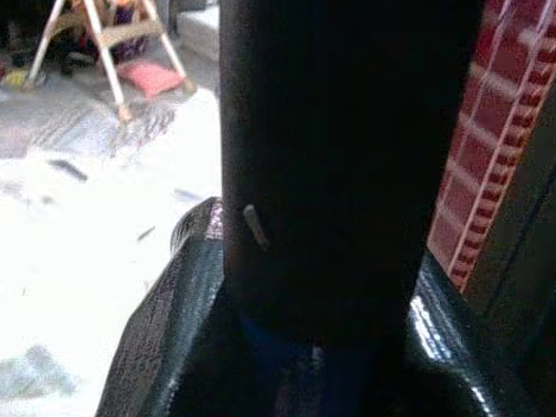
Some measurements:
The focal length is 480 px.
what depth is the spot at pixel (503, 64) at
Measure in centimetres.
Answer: 46
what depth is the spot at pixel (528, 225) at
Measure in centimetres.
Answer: 50
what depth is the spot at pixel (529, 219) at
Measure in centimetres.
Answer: 50
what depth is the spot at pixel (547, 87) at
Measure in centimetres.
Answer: 42
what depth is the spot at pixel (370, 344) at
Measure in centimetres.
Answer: 6
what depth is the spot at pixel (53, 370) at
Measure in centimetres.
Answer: 98
